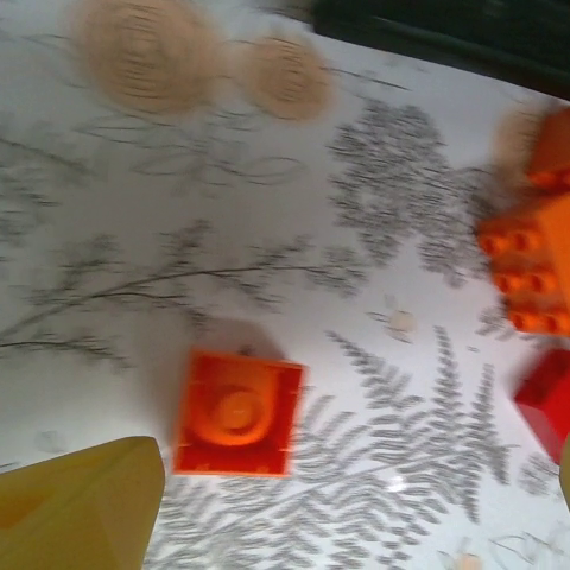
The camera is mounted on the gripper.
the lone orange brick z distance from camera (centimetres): 12.6
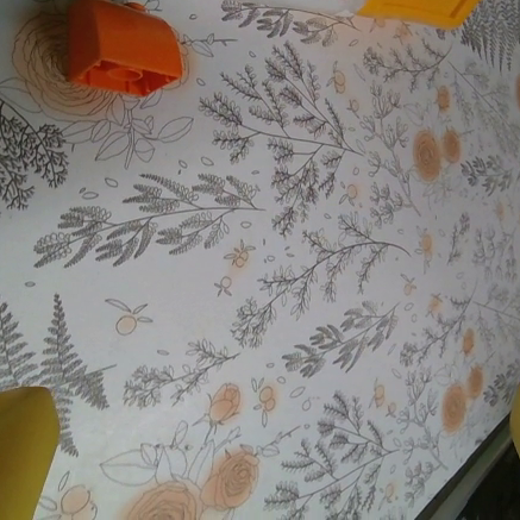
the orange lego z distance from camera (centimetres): 15.9
